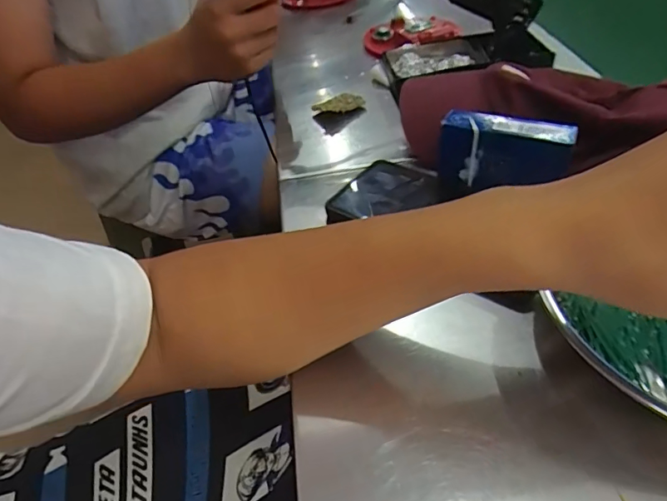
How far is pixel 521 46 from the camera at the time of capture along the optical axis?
0.490 meters

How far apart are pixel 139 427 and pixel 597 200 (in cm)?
36.4

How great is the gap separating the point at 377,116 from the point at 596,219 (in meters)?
0.359

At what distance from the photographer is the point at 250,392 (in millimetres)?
379

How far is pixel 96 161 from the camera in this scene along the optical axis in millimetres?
772

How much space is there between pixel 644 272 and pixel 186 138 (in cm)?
71.0

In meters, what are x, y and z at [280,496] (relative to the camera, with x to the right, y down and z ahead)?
(-0.039, 0.183, 0.352)

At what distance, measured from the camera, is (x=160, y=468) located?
0.359 metres

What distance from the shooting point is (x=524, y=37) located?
1.600ft

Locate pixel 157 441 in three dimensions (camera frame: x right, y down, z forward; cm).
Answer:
(-13.8, 15.0, 37.2)

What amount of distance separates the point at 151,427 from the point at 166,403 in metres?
0.021

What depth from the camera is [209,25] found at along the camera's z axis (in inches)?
20.22

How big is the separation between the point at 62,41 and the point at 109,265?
0.602 m

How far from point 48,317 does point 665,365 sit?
31.0cm

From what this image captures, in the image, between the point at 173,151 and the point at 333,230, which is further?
the point at 173,151

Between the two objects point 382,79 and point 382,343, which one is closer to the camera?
point 382,343

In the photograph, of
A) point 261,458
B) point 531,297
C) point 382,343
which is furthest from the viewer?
point 261,458

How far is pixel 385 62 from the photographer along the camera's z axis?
20.53 inches

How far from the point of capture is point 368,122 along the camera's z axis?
19.67 inches

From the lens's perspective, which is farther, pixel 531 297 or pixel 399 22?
pixel 399 22

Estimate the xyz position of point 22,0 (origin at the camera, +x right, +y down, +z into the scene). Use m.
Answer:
(-0.464, -0.373, 0.706)

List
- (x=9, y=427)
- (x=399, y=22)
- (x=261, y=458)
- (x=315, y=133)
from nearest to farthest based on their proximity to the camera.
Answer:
(x=9, y=427), (x=261, y=458), (x=315, y=133), (x=399, y=22)

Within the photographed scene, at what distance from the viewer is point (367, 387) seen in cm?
33.7
